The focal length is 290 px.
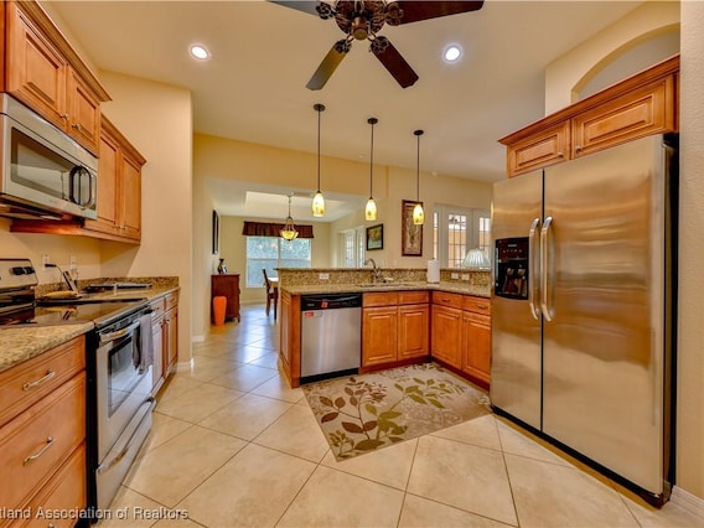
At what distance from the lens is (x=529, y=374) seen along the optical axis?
1.98m

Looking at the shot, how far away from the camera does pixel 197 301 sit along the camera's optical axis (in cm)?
420

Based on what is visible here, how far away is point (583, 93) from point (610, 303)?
8.37 ft

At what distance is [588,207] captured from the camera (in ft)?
5.44

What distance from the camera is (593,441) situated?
1.62m

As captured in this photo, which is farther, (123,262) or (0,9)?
(123,262)

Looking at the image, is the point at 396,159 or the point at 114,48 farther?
the point at 396,159

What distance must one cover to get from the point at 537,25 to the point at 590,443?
2806 mm

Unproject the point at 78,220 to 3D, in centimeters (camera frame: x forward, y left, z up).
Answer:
(202, 183, 29)

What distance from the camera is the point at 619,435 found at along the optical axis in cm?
151

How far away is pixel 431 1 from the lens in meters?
1.51

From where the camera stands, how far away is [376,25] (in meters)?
1.64

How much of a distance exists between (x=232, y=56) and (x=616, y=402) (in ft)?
12.0

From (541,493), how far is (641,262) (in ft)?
4.21

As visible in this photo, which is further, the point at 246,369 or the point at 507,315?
the point at 246,369

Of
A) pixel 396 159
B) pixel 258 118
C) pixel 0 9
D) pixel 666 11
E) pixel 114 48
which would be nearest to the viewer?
pixel 0 9

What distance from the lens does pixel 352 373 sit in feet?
10.1

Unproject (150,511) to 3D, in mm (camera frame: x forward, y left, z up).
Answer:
(1417, 947, -1167)

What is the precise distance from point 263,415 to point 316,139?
3.46 metres

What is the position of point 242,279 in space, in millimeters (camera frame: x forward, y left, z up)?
(8400, 3076, -437)

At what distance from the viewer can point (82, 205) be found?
187 centimetres

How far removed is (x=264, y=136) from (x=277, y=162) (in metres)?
0.44

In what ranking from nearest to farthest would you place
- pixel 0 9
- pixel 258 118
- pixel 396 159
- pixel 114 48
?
1. pixel 0 9
2. pixel 114 48
3. pixel 258 118
4. pixel 396 159
